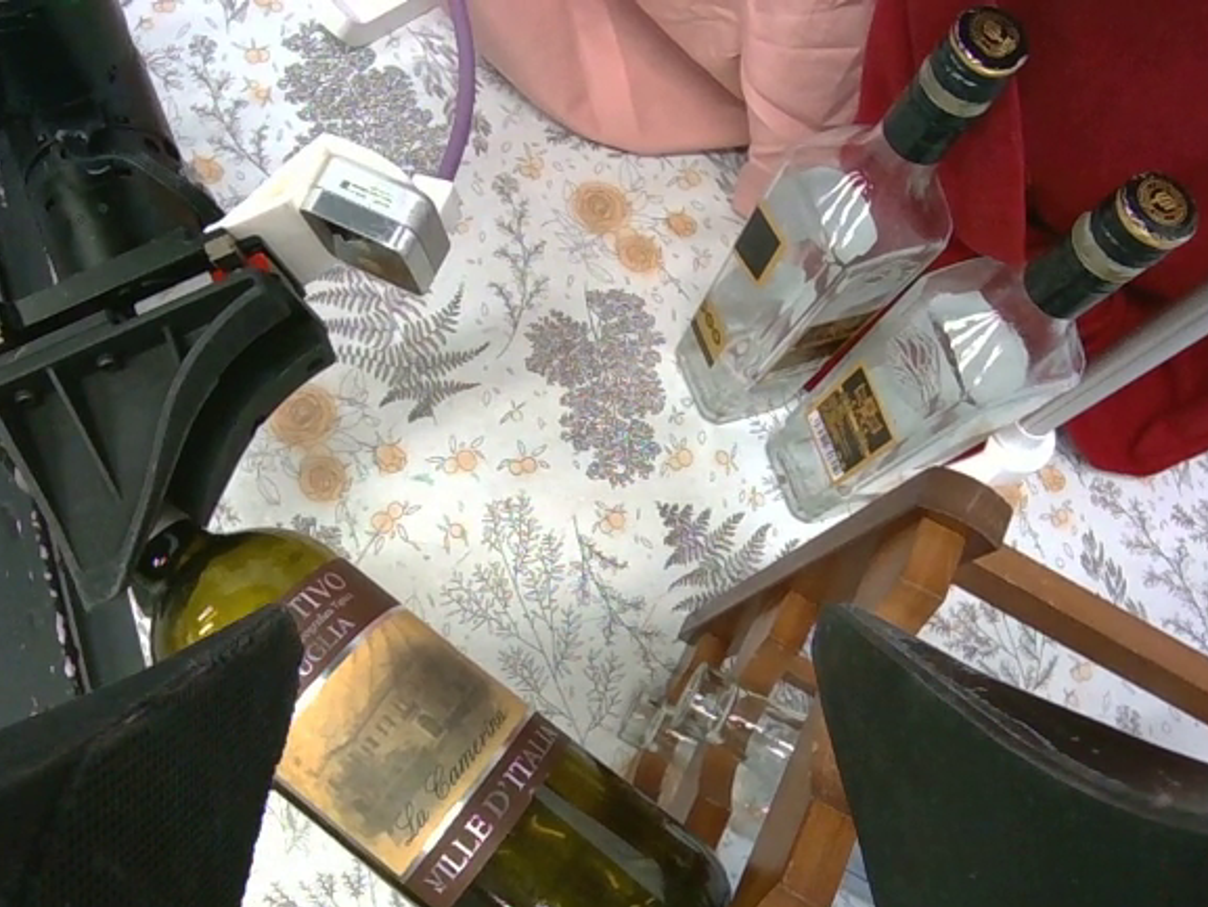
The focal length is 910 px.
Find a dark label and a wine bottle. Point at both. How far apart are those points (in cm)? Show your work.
Dark label: pixel (449, 868), depth ≈ 26.7 cm
Wine bottle: pixel (560, 874), depth ≈ 26.7 cm
Offset across the image ≈ 3.3 cm
Depth offset = 26.7 - 26.7 = 0.0 cm
Total distance = sqrt(offset across the image^2 + depth offset^2) = sqrt(3.3^2 + 0.0^2) = 3.3 cm
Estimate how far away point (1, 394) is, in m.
0.29
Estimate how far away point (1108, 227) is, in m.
0.31
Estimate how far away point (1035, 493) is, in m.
0.59
